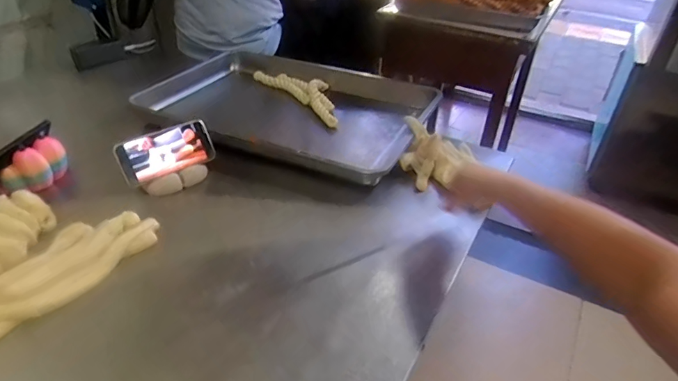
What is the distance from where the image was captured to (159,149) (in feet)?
2.53

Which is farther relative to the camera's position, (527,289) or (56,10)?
(56,10)

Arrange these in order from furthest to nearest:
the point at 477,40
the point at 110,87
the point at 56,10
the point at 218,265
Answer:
the point at 56,10 > the point at 110,87 > the point at 477,40 > the point at 218,265

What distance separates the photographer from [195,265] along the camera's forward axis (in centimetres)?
63.7

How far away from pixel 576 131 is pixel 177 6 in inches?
85.86

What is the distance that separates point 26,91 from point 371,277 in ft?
5.42

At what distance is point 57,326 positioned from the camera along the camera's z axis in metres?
0.57

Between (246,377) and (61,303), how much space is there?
27.3cm

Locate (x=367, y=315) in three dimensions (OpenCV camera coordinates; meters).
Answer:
(0.036, 0.158, 0.572)

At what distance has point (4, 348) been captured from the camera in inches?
20.76

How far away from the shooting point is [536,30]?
1.22 m

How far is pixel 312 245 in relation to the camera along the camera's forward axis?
64.9 cm

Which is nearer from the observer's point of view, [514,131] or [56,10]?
[56,10]

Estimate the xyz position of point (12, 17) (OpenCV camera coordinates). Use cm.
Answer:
(-111.7, -59.5, 155.5)

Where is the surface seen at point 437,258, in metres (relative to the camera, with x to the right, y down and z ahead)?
(0.146, 0.102, 0.675)

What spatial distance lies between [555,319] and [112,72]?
59.19 inches

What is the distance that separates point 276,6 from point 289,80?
56.1 centimetres

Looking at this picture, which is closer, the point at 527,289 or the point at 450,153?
the point at 450,153

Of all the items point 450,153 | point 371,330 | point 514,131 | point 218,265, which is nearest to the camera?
point 371,330

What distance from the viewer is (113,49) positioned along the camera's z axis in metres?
1.31

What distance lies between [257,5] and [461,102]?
5.272 ft

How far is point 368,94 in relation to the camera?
1.11 m

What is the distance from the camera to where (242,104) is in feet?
5.02
